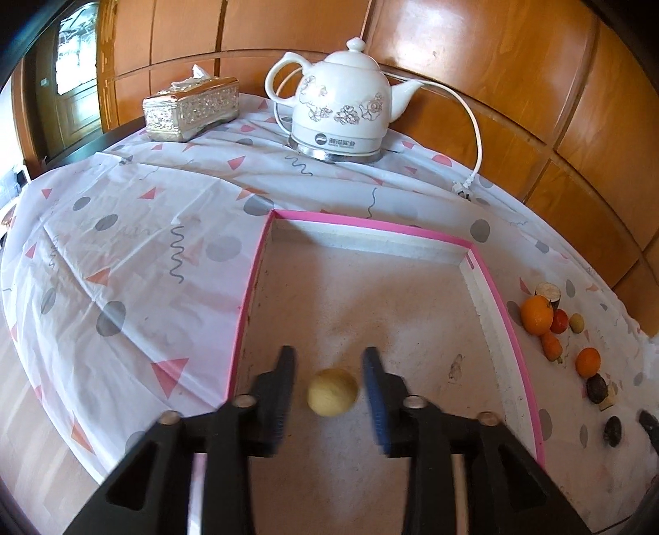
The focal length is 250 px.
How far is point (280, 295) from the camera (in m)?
0.173
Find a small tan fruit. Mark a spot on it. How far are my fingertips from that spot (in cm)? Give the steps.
Where the fingertips would meet: pixel (327, 352), depth ≈ 13.1 cm
Small tan fruit: pixel (333, 392), depth ≈ 11.5 cm
Ahead = object depth - fingertip depth = 11.5 - 13.1 = -1.6 cm
Right of the fingertips ≈ 0.3 cm
Down from the fingertips ≈ 1.7 cm
Distance = sqrt(ahead^2 + right^2 + down^2) = sqrt((-1.6)^2 + 0.3^2 + 1.7^2) = 2.4 cm
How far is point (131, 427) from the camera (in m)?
0.098
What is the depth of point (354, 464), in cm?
11.2
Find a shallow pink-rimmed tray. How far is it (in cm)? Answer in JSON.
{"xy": [335, 287], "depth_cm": 18.6}
